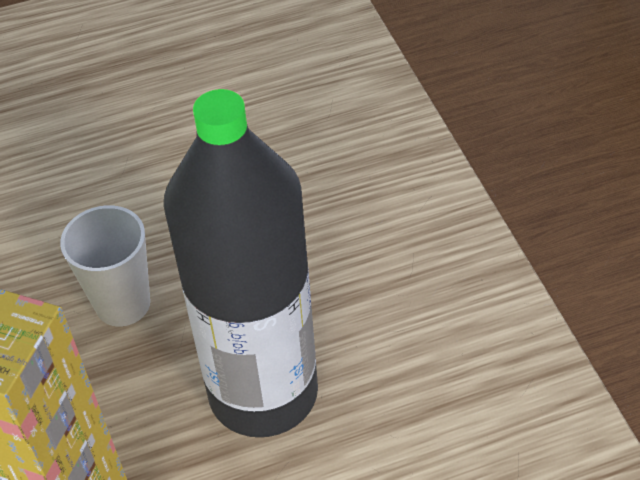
Q: Measure the straight-line distance from the spot at (271,199) to the spot at (210,310). (in mm)
A: It comes to 102 mm.
Q: In this image, is the bottle near (244,271) over 480 mm away from the camera?
A: yes
Q: Does the spot at (77,355) or the spot at (89,246) sit farther from the camera?
A: I'd go with the spot at (89,246).
Q: I want to know how far the cup near (105,247) is from the camera. (in mm)
A: Estimated at 930 mm.
Q: What's the camera depth reading for the spot at (271,199)? (in mm)
A: I'd estimate 684 mm.
Q: Tell me how far into the scene the spot at (607,275) sits, measured from the camera. (in mm)
A: Roughly 1936 mm.
Q: At what distance from the camera does the spot at (210,310) appear? (in mm)
A: It's 743 mm away.
